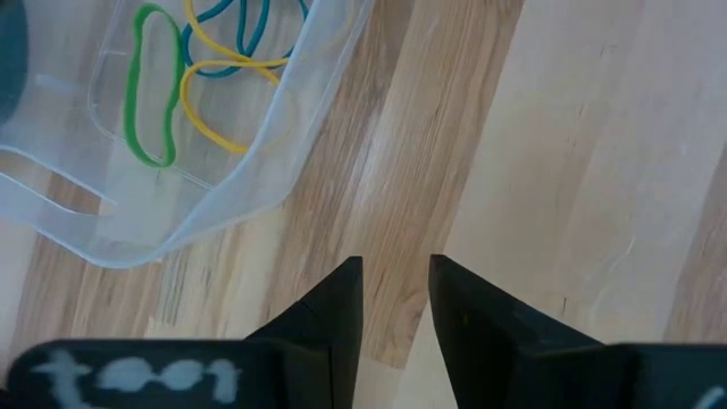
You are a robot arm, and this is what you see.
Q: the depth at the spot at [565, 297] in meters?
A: 0.153
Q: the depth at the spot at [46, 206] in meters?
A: 0.198
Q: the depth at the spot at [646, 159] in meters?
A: 0.145
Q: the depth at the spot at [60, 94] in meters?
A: 0.192
